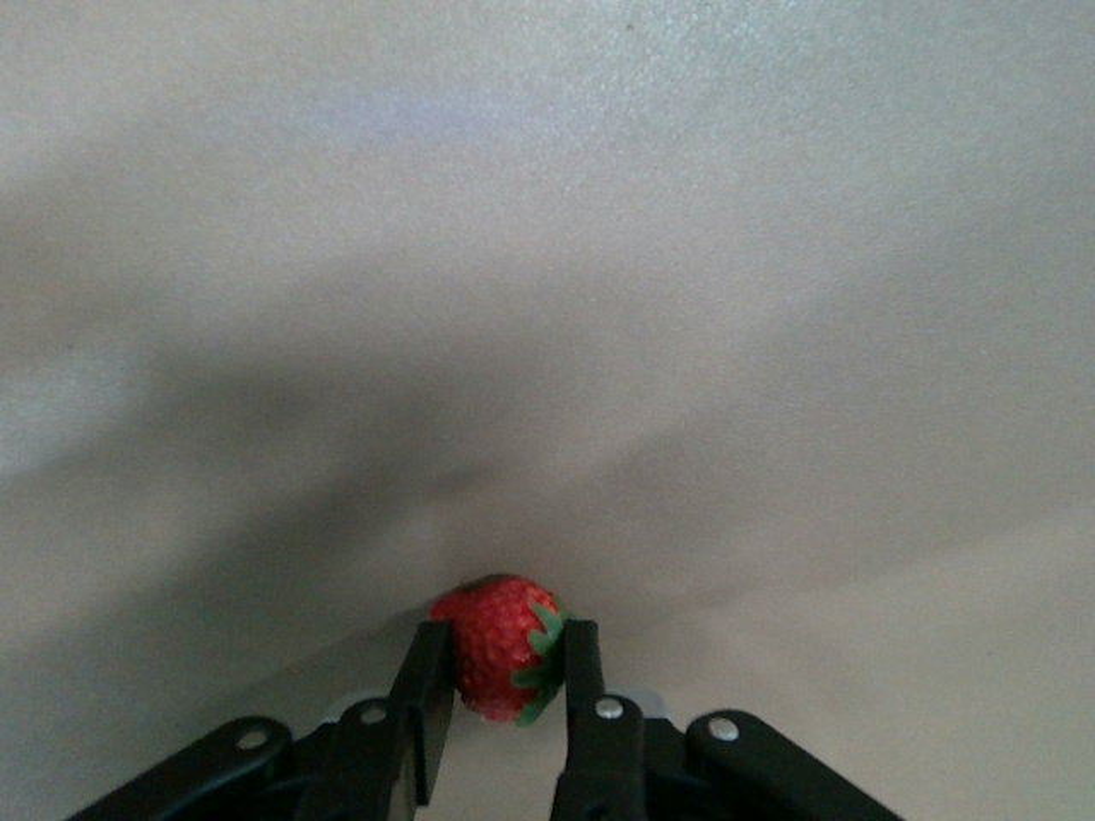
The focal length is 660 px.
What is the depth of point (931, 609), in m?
0.178
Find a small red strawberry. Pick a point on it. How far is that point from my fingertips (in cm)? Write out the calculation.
Where the fingertips would meet: at (508, 654), depth ≈ 16.4 cm
Small red strawberry: at (507, 620), depth ≈ 14.8 cm
Forward = object depth - fingertip depth = 14.8 - 16.4 = -1.6 cm
Right of the fingertips ≈ 0.1 cm
Down from the fingertips ≈ -1.3 cm
Straight-line distance = √(forward² + right² + down²) = √((-1.6)² + 0.1² + (-1.3)²) = 2.1 cm
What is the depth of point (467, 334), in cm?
14.6
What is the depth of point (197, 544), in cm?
15.8
